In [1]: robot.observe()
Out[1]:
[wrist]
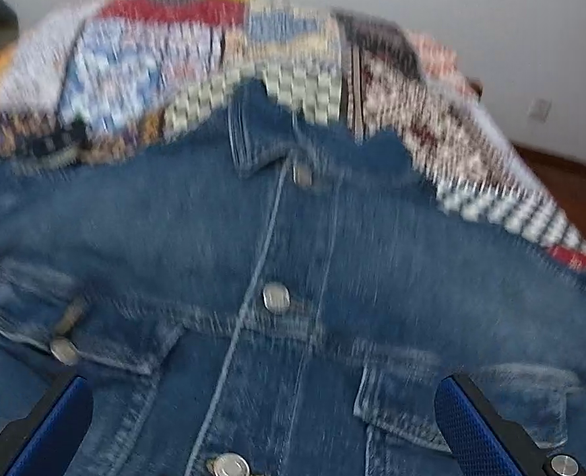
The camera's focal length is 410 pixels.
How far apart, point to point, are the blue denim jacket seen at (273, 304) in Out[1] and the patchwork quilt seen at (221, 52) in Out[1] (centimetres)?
43.9 centimetres.
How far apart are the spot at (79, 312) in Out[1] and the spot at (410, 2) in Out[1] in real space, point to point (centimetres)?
138.7 centimetres.
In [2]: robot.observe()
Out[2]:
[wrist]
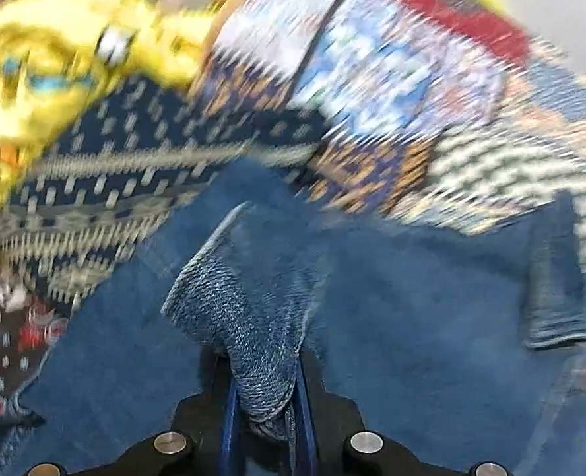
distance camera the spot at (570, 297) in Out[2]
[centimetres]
21.3 centimetres.
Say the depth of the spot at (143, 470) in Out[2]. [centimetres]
6.6 centimetres.
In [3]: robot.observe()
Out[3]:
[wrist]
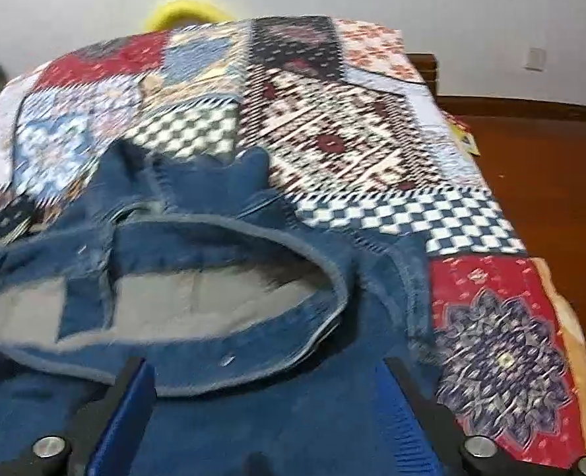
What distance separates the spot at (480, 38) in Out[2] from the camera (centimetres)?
45.8 centimetres.
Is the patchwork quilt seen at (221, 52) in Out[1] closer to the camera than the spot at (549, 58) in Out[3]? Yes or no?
Yes.
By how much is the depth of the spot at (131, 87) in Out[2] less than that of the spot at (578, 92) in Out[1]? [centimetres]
93.2 centimetres.
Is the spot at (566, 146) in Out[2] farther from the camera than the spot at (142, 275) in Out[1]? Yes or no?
Yes.
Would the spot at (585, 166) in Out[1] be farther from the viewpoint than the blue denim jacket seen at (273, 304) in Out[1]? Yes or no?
Yes.
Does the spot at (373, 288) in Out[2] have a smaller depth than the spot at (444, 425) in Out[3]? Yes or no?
No.
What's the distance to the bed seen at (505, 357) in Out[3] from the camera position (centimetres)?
24.3 centimetres.
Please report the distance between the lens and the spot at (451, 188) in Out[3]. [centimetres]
40.3 centimetres.
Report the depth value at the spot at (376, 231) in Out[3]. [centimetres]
36.4 centimetres.
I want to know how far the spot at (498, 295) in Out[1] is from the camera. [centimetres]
25.5 centimetres.
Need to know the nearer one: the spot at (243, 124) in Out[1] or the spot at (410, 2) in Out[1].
The spot at (243, 124) in Out[1].
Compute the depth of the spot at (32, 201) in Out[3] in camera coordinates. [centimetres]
49.0 centimetres.
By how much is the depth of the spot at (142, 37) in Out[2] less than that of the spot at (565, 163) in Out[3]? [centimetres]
80.6 centimetres.
